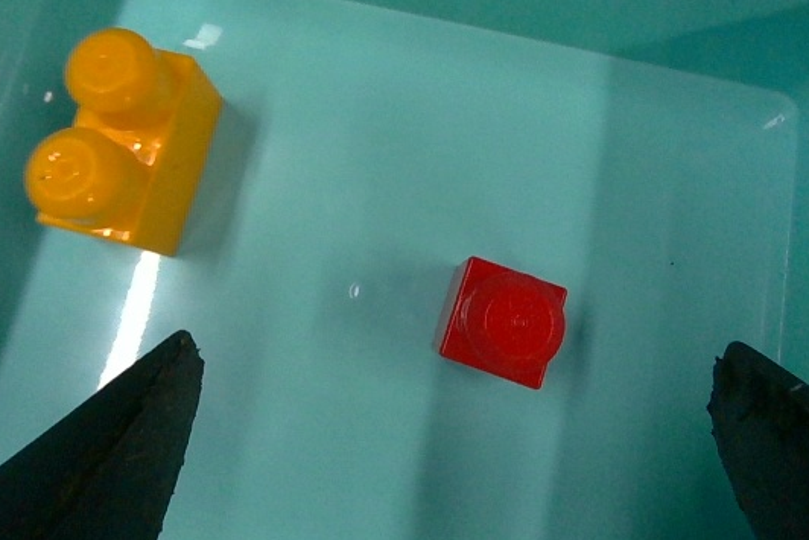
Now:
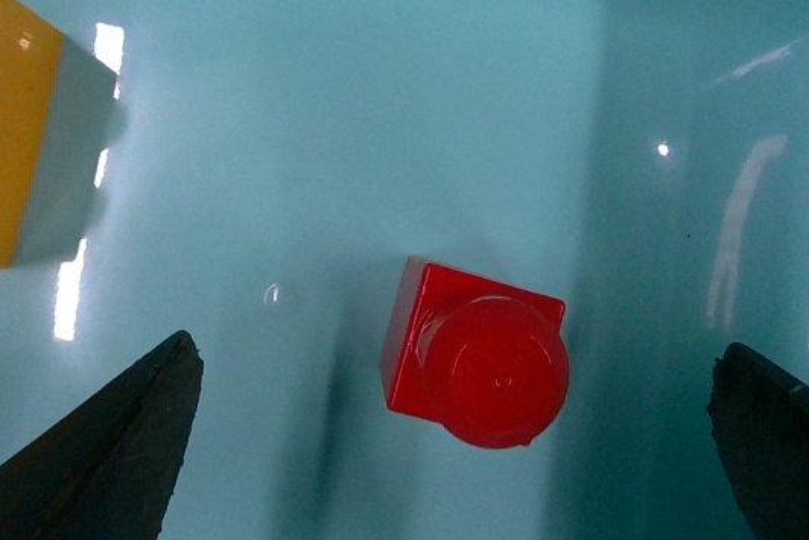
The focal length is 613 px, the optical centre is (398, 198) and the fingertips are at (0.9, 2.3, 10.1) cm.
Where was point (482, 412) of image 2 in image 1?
[504, 342]
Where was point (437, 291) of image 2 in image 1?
[476, 274]
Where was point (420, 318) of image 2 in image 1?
[464, 293]
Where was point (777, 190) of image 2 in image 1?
[744, 234]
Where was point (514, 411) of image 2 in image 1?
[526, 343]
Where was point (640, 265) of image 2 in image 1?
[635, 283]
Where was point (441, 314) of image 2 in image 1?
[479, 284]
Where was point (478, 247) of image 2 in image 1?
[508, 257]
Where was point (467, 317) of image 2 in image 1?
[496, 282]
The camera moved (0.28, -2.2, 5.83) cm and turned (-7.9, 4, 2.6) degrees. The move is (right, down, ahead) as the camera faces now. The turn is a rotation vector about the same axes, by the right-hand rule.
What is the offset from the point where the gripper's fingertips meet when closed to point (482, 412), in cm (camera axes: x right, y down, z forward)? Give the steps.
Match in image 1: (504, 342)
Lens distortion: small
With the camera's turn undone = (504, 342) rotated by (7.9, -4, -2.6) degrees = (463, 250)
Shift in y = 250 - 412 = -162 px
Pixels from centre = 250 - 198 = 52 px
Depth = (focal length · move down - pixels from centre · move ahead) / shift = (613 · (-2.2) - 52 · 5.83) / (-162) = (-1348.6 - 303.16) / (-162) = -1651.76 / (-162) = 10.2 cm
Right of the camera = (x - centre x) · depth / focal length = (482 - 398) · 10.2 / 613 = 1.4 cm
Down from the camera = (y - centre y) · depth / focal length = (412 - 198) · 10.2 / 613 = 3.6 cm
Offset = (right, down, depth) - fingertips = (1.4, 3.6, 10.2) - (0.9, 2.3, 10.1) = (0.5, 1.3, 0.1) cm
Between the fingers? maybe
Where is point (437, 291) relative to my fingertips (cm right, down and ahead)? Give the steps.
Match in image 1: (476, 274)
Lens distortion: small
With the camera's turn undone = (476, 274) rotated by (7.9, -4, -2.6) degrees = (434, 186)
Shift in y = 186 - 291 = -105 px
Pixels from centre = 186 - 198 = -12 px
Depth = (focal length · move down - pixels from centre · move ahead) / shift = (613 · (-2.2) - (-12) · 5.83) / (-105) = (-1348.6 - (-69.96)) / (-105) = -1278.64 / (-105) = 12.2 cm
Right of the camera = (x - centre x) · depth / focal length = (437 - 398) · 12.2 / 613 = 0.8 cm
Down from the camera = (y - centre y) · depth / focal length = (291 - 198) · 12.2 / 613 = 1.9 cm
Offset = (right, down, depth) - fingertips = (0.8, 1.9, 12.2) - (0.9, 2.3, 10.1) = (-0.1, -0.4, 2.1) cm
Between the fingers? no
